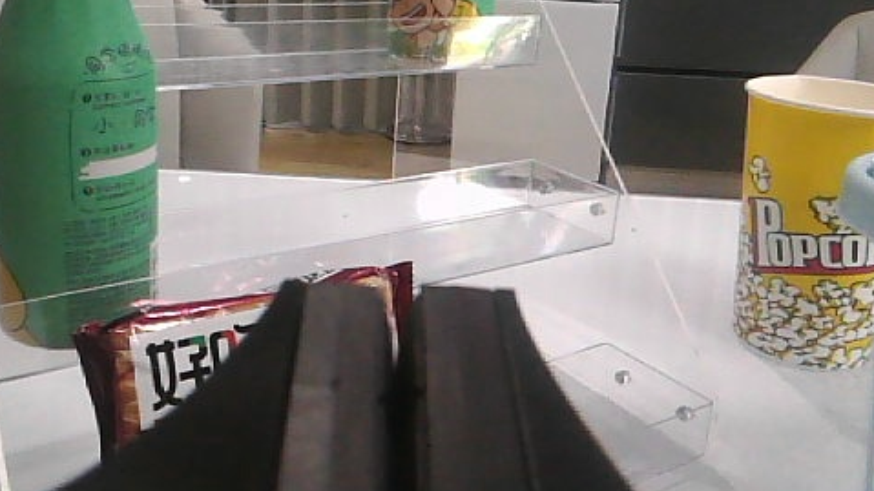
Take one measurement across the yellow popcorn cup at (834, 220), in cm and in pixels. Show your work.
Physical span: about 19.8 cm
Endpoints: (818, 368), (850, 81)
Span in pixels = sqrt((850 - 818)^2 + (368 - 81)^2) = 289 px
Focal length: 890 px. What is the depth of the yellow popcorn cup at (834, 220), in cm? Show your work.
Distance = focal length * physical span / span in pixels = 890 * 19.8 / 289 = 61.0 cm
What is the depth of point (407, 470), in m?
0.08
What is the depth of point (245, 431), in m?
0.08
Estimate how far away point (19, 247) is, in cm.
35.2
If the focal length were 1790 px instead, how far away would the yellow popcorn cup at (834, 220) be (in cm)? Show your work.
Distance = focal length * physical span / span in pixels = 1790 * 19.8 / 289 = 122.6 cm
